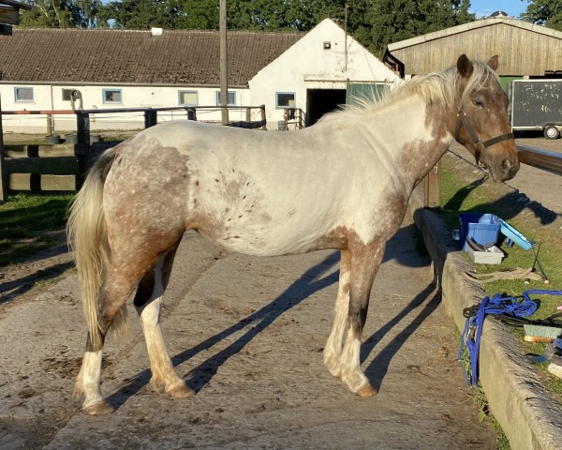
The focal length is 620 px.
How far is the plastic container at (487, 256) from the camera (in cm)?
601.2
